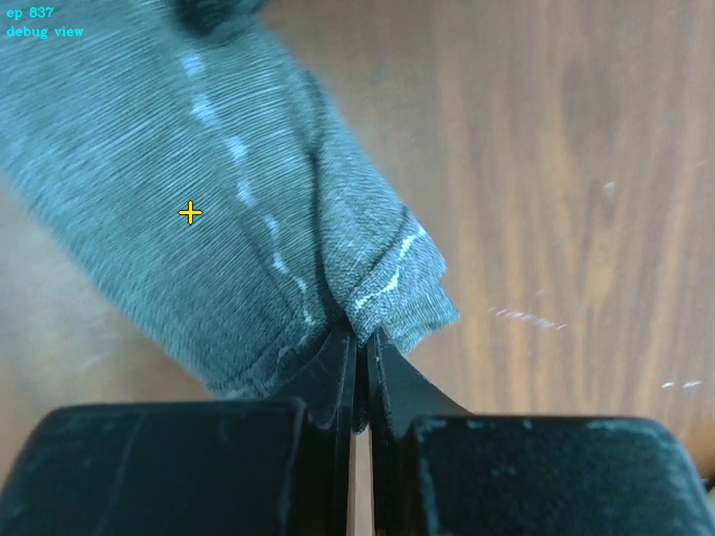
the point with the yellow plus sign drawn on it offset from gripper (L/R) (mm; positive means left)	45
